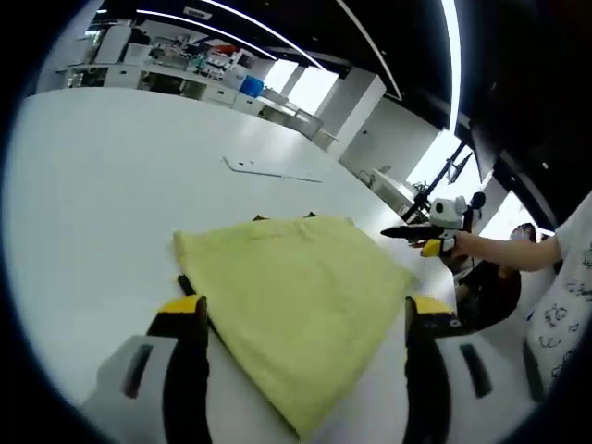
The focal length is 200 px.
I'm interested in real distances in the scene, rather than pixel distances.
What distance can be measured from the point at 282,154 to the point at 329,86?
18.385 ft

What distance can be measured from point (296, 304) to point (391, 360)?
0.485ft

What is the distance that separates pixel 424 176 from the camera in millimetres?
4114

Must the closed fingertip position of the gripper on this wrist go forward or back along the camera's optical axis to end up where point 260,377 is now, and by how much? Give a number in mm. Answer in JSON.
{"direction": "back", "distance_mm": 20}

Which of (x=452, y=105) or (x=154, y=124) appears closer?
(x=154, y=124)

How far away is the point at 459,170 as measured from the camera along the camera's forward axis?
4.323ft

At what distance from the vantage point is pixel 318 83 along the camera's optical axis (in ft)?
16.284

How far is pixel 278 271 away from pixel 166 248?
0.404 ft

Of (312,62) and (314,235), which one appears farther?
(312,62)

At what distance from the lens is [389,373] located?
0.158 metres

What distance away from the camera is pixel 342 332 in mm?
183

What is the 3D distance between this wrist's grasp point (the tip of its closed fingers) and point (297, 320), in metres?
0.067

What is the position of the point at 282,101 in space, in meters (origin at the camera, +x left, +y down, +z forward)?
(0.551, -2.885, 4.238)

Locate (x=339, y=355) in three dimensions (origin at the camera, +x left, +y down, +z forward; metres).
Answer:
(-0.035, 0.138, 0.156)

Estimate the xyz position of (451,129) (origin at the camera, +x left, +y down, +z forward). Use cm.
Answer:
(-330.1, -197.1, 310.5)

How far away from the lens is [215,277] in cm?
15.8

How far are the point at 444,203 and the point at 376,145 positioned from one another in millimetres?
5021

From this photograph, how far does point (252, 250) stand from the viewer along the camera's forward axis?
0.695 ft

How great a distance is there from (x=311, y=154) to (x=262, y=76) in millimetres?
7329

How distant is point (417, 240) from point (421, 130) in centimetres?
508.3

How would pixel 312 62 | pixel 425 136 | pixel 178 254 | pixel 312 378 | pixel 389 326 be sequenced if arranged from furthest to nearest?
pixel 312 62 → pixel 425 136 → pixel 389 326 → pixel 178 254 → pixel 312 378

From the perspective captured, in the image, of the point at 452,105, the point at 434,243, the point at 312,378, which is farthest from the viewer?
the point at 452,105

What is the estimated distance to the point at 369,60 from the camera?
3.083m

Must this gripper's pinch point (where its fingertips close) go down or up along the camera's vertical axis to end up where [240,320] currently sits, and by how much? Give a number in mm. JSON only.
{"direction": "down", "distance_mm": 35}

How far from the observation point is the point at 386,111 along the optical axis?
444.3cm

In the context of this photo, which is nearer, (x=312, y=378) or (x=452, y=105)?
(x=312, y=378)

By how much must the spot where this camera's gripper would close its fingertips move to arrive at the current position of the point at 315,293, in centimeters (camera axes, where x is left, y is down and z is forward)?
(-1.5, 3.8, 8.7)
